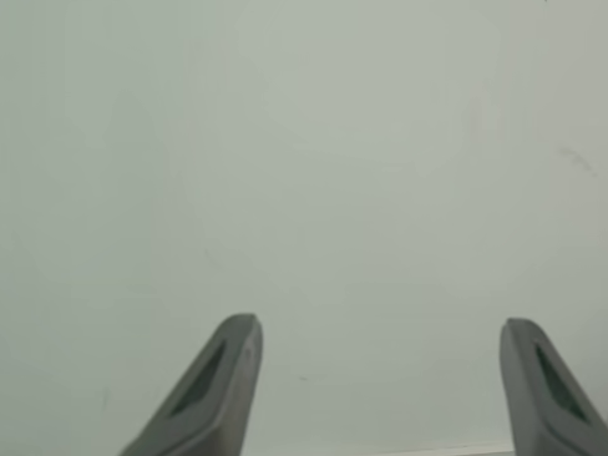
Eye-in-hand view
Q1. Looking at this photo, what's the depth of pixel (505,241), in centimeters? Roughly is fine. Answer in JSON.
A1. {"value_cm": 67}

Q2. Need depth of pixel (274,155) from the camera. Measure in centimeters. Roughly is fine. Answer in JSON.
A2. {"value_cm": 70}

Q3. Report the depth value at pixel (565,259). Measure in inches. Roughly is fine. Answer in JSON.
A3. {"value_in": 26}

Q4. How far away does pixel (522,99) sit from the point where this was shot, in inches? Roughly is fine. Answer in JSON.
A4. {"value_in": 24}

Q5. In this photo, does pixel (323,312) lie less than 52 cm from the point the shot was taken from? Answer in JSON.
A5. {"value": false}

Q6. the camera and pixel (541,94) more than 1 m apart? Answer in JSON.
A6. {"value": false}

